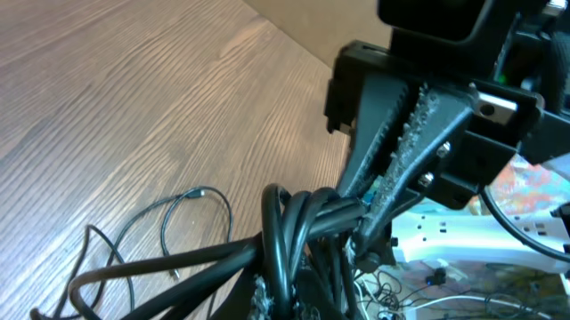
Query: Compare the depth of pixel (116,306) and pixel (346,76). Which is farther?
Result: pixel (116,306)
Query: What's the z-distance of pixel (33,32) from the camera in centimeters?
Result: 46.7
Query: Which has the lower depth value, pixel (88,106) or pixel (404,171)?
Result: pixel (404,171)
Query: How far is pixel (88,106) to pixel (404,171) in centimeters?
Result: 50.5
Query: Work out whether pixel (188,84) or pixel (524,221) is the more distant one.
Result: pixel (188,84)
